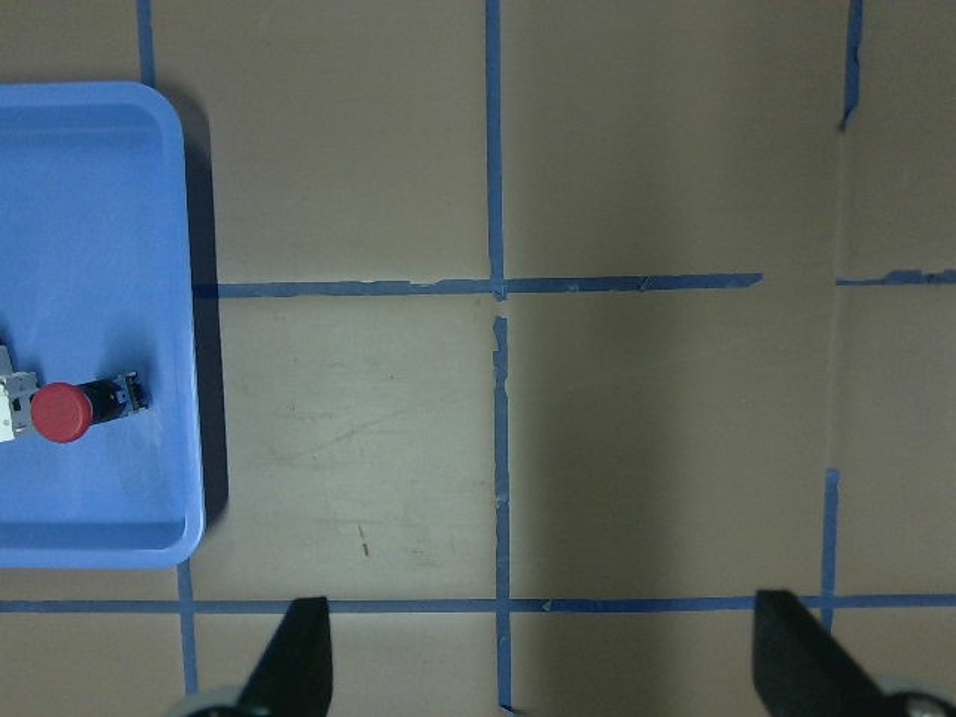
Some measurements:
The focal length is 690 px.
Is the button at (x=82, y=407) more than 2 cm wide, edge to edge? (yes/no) yes
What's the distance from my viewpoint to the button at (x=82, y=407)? about 434 mm
